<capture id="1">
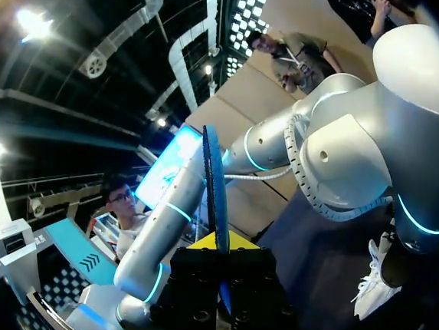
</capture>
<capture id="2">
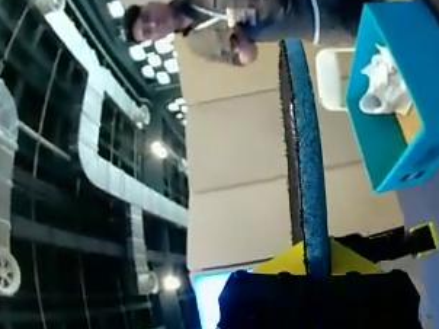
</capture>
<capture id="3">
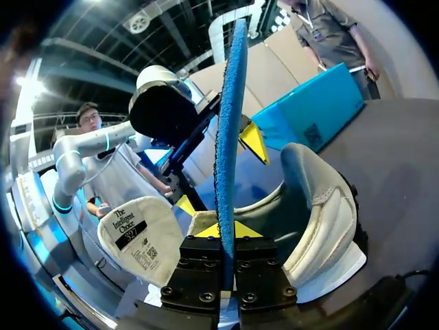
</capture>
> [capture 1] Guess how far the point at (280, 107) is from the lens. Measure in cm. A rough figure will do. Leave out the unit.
224
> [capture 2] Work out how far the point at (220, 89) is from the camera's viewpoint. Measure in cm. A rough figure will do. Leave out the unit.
270
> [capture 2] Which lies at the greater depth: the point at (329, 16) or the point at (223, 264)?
point at (223, 264)
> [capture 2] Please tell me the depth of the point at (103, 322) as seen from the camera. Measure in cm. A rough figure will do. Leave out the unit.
488
